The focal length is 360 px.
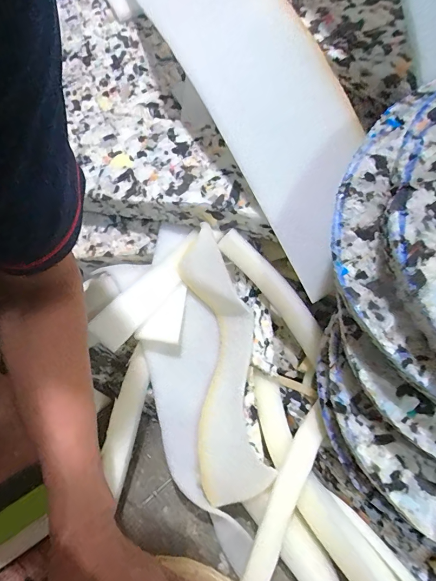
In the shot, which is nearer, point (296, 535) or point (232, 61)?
point (296, 535)

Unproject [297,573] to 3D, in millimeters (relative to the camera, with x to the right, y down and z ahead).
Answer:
(79, 280, 358)

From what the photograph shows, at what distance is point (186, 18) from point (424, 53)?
417 mm

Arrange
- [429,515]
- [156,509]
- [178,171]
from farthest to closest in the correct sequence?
[178,171]
[156,509]
[429,515]

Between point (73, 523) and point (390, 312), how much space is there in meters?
0.298

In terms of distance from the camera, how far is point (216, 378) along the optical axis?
40.9 cm

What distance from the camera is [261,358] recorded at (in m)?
0.429

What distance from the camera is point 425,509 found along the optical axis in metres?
0.299

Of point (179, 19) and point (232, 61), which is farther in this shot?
point (179, 19)

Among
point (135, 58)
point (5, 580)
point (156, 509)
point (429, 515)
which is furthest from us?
point (135, 58)

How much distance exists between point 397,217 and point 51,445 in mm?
320

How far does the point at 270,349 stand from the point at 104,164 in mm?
334

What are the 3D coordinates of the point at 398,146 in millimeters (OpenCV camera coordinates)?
(148, -118, 296)

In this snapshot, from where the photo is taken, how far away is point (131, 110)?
56.3 cm

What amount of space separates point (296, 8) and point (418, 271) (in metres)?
0.365

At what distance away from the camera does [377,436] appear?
32.6cm

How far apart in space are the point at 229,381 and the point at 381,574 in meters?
0.227

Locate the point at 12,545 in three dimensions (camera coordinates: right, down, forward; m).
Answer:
(-0.206, 0.257, 0.363)

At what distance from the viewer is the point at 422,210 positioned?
0.259m

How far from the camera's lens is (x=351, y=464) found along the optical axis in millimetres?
354

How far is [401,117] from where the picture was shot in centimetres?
31.9

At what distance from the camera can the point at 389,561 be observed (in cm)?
34.7

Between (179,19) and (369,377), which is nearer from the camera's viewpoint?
(369,377)
